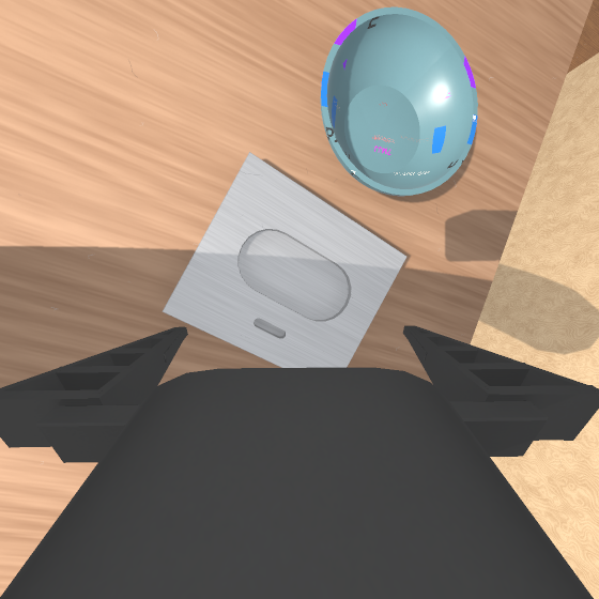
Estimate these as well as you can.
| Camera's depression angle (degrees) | 78° |
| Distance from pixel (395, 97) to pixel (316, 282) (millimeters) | 136 mm |
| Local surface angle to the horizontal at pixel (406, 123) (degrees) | 0° |
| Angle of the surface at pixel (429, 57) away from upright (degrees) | 36° |
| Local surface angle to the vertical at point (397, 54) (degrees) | 44° |
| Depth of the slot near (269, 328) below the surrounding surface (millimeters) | 6 mm |
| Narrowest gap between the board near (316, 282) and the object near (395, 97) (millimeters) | 20 mm |
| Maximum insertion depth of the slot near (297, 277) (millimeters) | 5 mm |
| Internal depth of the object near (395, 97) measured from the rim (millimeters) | 23 mm |
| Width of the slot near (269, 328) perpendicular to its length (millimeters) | 6 mm |
